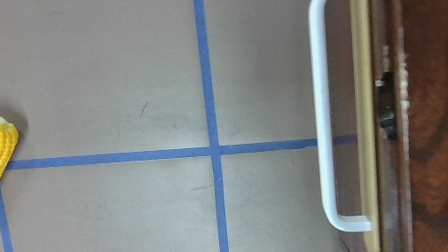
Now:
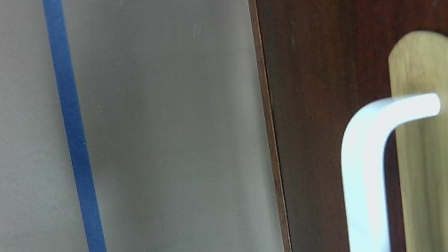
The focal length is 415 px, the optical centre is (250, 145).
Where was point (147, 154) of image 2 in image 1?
[243, 35]
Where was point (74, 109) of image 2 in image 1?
[201, 1]
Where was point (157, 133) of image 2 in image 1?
[250, 21]
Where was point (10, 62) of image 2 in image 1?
out of view
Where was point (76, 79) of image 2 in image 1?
out of view
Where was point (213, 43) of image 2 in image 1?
out of view
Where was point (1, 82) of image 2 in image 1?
out of view
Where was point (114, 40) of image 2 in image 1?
out of view
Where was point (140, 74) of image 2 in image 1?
out of view
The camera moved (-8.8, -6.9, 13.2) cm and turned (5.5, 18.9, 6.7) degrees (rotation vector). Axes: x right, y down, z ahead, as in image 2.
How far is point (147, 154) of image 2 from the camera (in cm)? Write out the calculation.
In image 1: (243, 35)
Lens distortion: small
Without the rotation = (243, 35) rotated by (-5.5, -18.9, -6.7) degrees = (90, 81)
Disparity in y = 81 − 154 = -73 px
Pixels from centre = 81 − 145 = -64 px
Depth = (focal length × move down − pixels from centre × move ahead) ÷ disparity = (415 × (-6.9) − (-64) × 13.2) ÷ (-73) = (-2863.5 − (-844.8)) ÷ (-73) = -2018.7 ÷ (-73) = 27.7 cm
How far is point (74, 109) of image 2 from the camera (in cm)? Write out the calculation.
In image 1: (201, 1)
Lens distortion: small
Without the rotation = (201, 1) rotated by (-5.5, -18.9, -6.7) degrees = (39, 47)
Disparity in y = 47 − 109 = -62 px
Pixels from centre = 47 − 145 = -98 px
Depth = (focal length × move down − pixels from centre × move ahead) ÷ disparity = (415 × (-6.9) − (-98) × 13.2) ÷ (-62) = (-2863.5 − (-1293.6)) ÷ (-62) = -1569.9 ÷ (-62) = 25.3 cm
